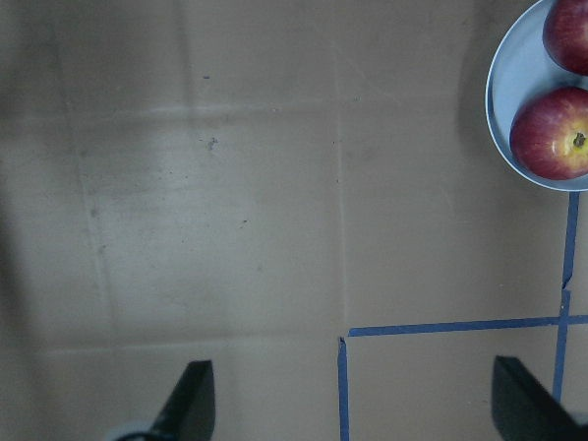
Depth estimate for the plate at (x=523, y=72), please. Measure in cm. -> 41.8 cm
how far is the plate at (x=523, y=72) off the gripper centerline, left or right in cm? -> 17.5 cm to the right
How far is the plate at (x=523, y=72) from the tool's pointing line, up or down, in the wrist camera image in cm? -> 15.3 cm up
